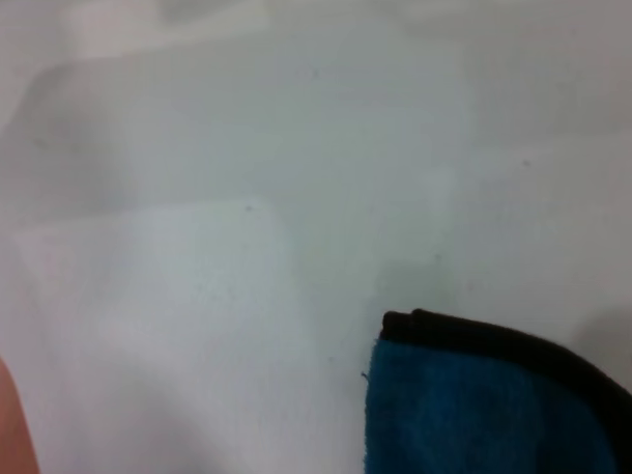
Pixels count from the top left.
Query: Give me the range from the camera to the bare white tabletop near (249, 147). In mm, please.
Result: 239 millimetres
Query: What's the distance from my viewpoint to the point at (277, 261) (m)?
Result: 0.226 metres
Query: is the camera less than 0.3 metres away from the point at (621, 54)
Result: Yep
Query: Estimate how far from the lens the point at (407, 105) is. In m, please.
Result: 0.234 metres
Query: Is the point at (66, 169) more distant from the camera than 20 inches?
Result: Nope
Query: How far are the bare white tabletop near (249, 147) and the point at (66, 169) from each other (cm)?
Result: 7.2 centimetres
